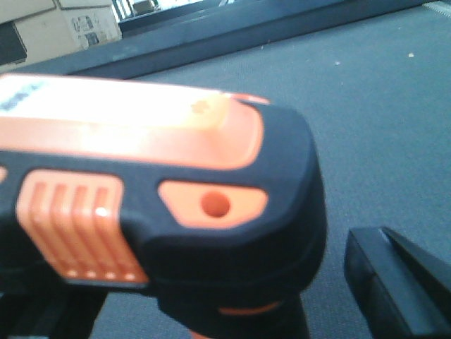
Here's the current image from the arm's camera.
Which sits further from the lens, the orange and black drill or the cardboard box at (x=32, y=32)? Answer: The cardboard box
